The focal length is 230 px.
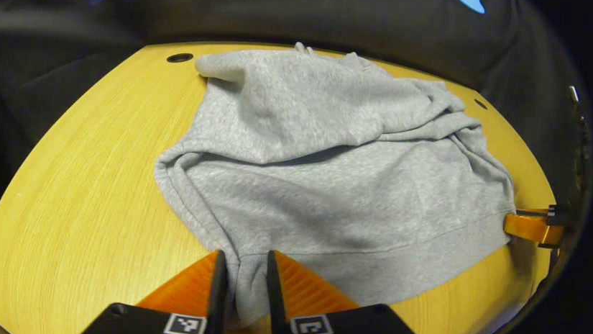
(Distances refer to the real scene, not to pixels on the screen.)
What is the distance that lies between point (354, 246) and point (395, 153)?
13.4 cm

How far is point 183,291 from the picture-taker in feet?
0.279

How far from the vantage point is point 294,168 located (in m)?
0.204

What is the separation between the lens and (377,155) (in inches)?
9.24

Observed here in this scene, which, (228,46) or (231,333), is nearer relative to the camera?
(231,333)

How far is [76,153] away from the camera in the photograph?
0.171 metres

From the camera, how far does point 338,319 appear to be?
0.069 metres

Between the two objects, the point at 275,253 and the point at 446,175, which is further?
the point at 446,175

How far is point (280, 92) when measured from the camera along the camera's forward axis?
194 millimetres

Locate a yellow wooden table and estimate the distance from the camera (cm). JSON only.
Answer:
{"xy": [77, 201], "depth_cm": 13.8}

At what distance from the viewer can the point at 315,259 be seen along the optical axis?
15.2cm

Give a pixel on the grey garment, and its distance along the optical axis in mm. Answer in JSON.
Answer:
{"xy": [336, 172], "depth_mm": 209}

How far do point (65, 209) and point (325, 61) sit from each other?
1.069 feet

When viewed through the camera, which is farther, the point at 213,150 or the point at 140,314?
the point at 213,150

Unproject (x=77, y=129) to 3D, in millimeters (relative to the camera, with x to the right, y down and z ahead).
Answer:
(-280, -56, 195)

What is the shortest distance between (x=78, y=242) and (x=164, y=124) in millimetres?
174

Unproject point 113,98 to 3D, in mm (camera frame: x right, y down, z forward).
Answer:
(-268, -117, 248)

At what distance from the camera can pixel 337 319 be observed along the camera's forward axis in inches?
2.69

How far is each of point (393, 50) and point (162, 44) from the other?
0.602 metres
